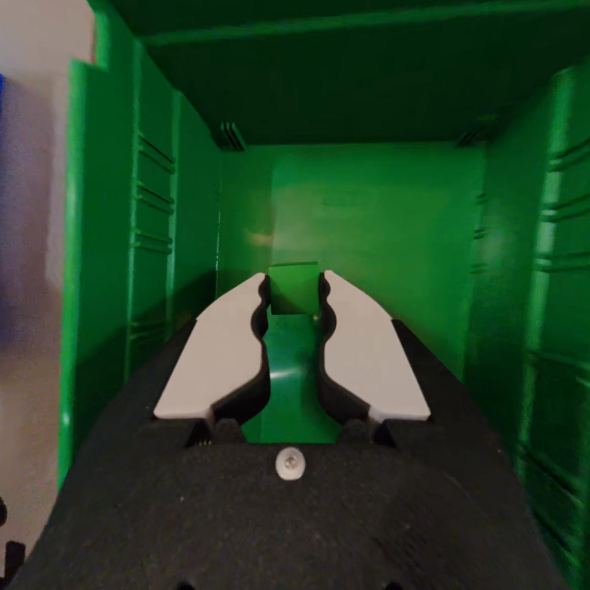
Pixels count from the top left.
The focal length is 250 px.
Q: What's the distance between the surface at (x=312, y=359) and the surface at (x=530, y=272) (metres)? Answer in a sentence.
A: The 3D distance between the surface at (x=312, y=359) and the surface at (x=530, y=272) comes to 0.136 metres.
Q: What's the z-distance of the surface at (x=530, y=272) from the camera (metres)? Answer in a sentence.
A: The depth of the surface at (x=530, y=272) is 0.123 metres.
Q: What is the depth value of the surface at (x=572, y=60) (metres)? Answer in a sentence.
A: Along the camera's viewing axis, the surface at (x=572, y=60) is 0.108 metres out.
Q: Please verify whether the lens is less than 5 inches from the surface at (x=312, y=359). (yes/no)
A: No
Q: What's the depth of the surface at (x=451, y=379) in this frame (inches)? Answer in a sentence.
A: The estimated depth of the surface at (x=451, y=379) from the camera is 2.8 inches.
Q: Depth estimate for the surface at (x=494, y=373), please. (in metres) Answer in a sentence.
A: The surface at (x=494, y=373) sits 0.142 metres from the camera.
